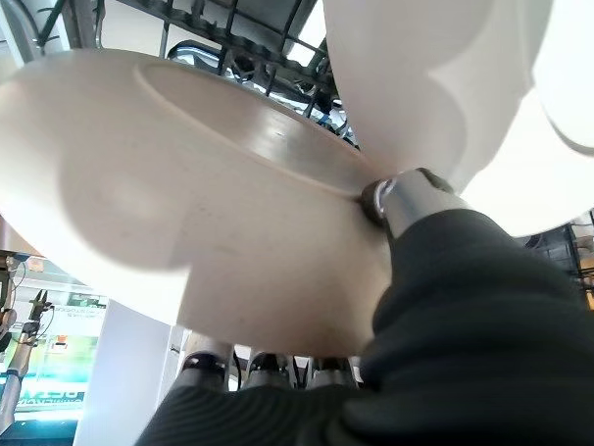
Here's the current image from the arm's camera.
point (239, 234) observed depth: 84 mm
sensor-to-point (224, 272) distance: 83 mm
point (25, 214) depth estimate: 84 mm
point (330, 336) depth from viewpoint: 91 mm
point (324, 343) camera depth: 91 mm
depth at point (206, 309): 84 mm
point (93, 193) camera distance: 81 mm
